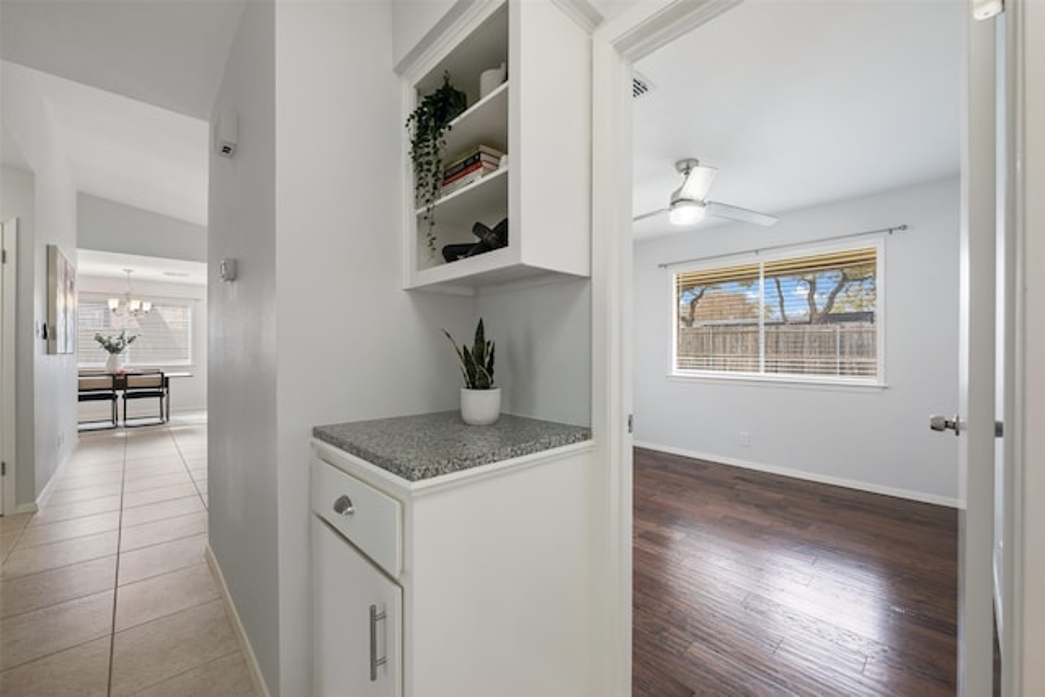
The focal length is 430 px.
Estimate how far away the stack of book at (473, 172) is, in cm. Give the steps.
Opposite edges: (442, 183), (505, 153)
True size ≈ 22.5 cm
Size in the image = sqrt((505 - 442)^2 + (183 - 153)^2) = 70 px
Depth = focal length * true size / size in the image = 430 * 22.5 / 70 = 138.2 cm
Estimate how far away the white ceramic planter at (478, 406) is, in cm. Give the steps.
Opposite edges: (459, 406), (501, 406)
True size ≈ 13.1 cm
Size in the image = 501 - 459 = 42 px
Depth = focal length * true size / size in the image = 430 * 13.1 / 42 = 134.1 cm
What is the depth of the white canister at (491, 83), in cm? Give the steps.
Opposite edges: (505, 63), (479, 98)
True size ≈ 13.4 cm
Size in the image = sqrt((505 - 479)^2 + (98 - 63)^2) = 44 px
Depth = focal length * true size / size in the image = 430 * 13.4 / 44 = 131.0 cm
